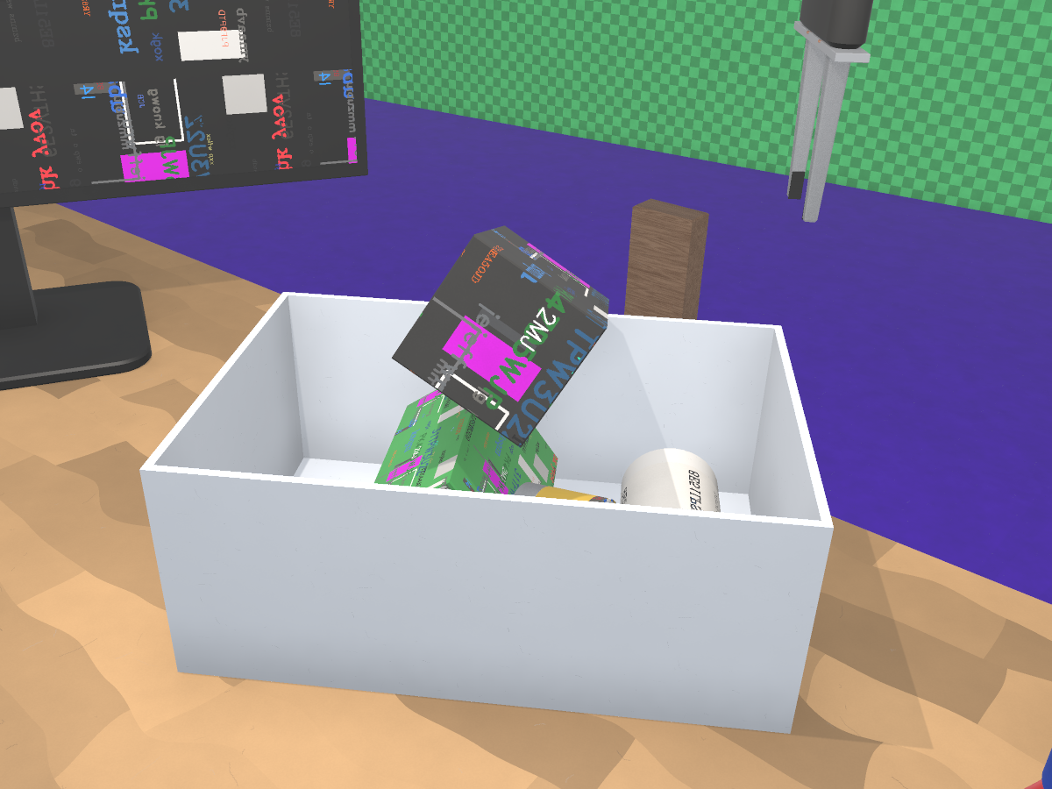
> Depth reading at the box at column 505, row 332?
Somewhere near 18.4 inches.
> Depth reading at point column 151, row 296?
Somewhere near 35.6 inches.
> Depth reading at point column 1021, row 41?
Somewhere near 131.0 inches.
> Depth reading at point column 454, row 614?
Somewhere near 18.4 inches.
> Depth reading at point column 607, row 665?
Somewhere near 18.6 inches.
> Depth reading at point column 370, row 10?
Somewhere near 182.8 inches.
